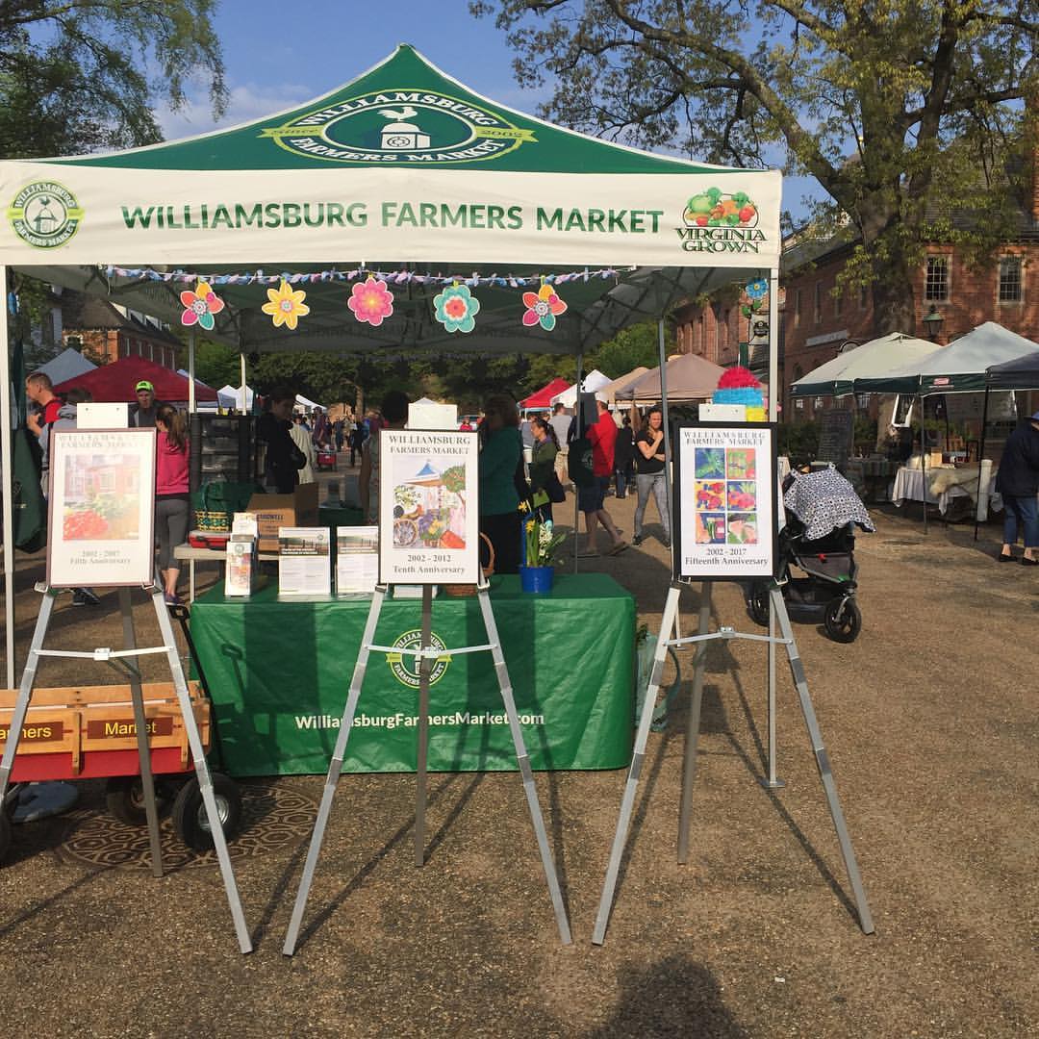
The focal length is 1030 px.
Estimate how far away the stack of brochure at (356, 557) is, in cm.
530.9
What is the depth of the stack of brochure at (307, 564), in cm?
528.5
